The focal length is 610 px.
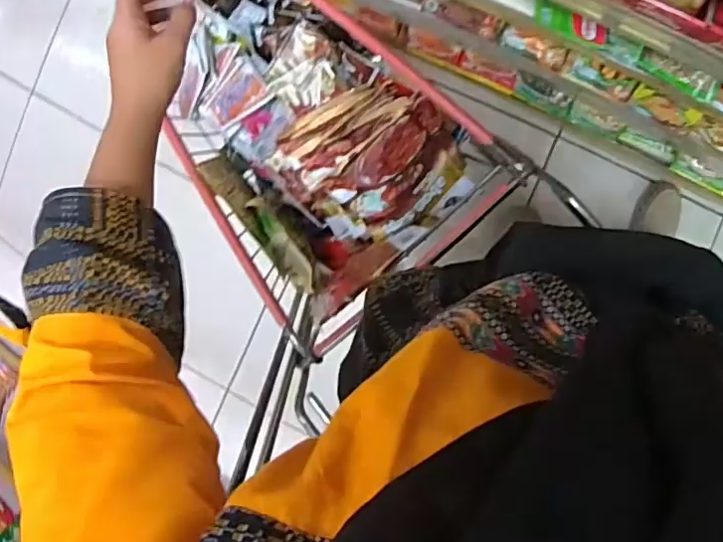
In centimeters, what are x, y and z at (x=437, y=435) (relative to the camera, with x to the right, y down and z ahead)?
(2.9, 6.5, 23.2)

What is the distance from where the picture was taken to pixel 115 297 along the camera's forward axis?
1.077 feet

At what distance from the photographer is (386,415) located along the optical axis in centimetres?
24.7

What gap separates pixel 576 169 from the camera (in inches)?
46.70

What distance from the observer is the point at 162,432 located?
0.911ft

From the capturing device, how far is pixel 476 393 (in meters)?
0.251

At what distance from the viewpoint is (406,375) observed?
0.264m

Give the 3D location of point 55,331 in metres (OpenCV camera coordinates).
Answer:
(-0.167, 0.040, 0.309)

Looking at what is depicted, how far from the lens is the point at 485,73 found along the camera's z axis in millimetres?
1014

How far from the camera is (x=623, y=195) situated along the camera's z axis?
1171mm

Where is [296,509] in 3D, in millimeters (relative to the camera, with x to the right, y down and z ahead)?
(-23, 90, 215)

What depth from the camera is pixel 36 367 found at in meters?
0.307
